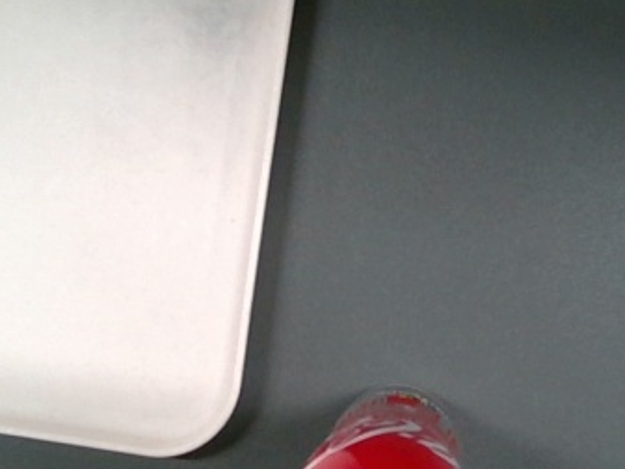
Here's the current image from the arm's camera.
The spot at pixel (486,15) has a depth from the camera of 31 centimetres.
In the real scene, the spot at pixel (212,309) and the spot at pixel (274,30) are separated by 12 centimetres, point to point.
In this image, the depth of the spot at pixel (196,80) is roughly 32 centimetres.
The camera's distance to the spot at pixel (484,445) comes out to 29 centimetres.
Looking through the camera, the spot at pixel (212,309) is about 31 centimetres away.
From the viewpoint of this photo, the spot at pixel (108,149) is 33 centimetres away.
